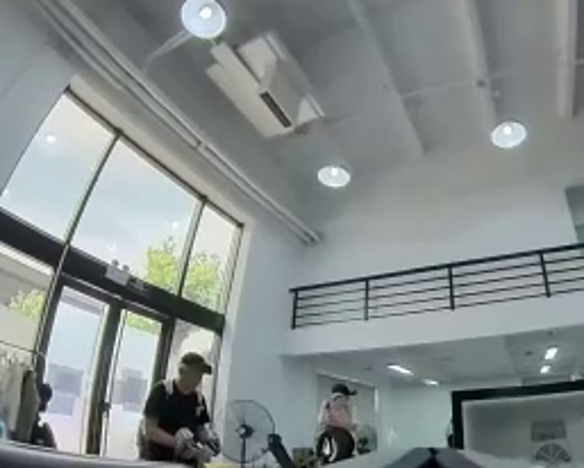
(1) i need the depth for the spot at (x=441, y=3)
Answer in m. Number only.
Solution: 3.84
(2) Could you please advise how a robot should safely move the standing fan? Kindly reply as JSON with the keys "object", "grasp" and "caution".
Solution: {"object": "standing fan", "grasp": "hold it by the pole or stand and keep it upright", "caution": "switch it off and let the blades stop first, and keep clear of the people nearby"}
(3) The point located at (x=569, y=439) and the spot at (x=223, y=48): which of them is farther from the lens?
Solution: spot at (x=223, y=48)
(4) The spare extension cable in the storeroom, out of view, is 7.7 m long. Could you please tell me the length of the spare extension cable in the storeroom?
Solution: The spare extension cable in the storeroom is 7.7 m long.
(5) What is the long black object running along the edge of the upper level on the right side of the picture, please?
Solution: It is a metal railing.
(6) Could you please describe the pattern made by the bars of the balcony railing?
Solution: The bars form a pattern of parallel horizontal lines divided by upright posts.
